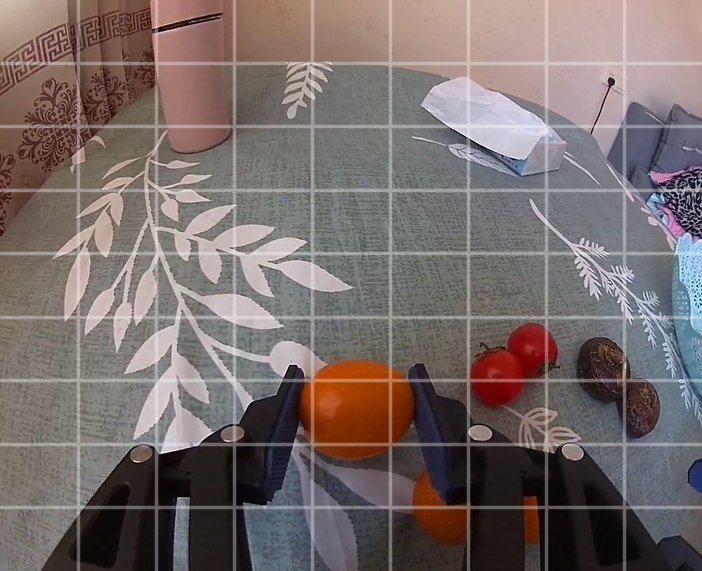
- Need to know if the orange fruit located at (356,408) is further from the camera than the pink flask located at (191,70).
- No.
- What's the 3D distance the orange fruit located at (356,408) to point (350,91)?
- 37.2 cm.
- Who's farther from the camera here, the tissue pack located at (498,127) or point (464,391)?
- The tissue pack located at (498,127).
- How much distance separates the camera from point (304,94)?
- 33.1 cm.
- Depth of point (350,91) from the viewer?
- 34.1 cm.
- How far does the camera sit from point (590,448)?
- 12.0 cm.
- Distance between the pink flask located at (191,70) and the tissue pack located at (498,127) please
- 28.2 cm.
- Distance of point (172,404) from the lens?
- 12.0 cm.
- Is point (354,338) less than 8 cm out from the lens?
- No.
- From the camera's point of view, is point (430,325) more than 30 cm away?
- No.
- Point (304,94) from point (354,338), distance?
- 31.7 cm.
